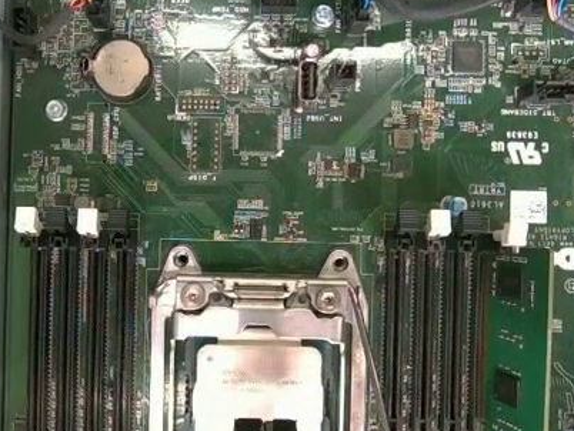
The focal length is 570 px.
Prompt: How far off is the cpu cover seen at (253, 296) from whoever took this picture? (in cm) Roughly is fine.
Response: 19

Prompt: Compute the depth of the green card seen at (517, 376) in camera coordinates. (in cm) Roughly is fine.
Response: 18

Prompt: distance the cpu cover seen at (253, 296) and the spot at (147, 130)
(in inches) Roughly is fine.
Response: 3

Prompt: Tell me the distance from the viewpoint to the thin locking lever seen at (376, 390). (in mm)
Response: 199

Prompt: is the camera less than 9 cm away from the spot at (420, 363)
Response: no

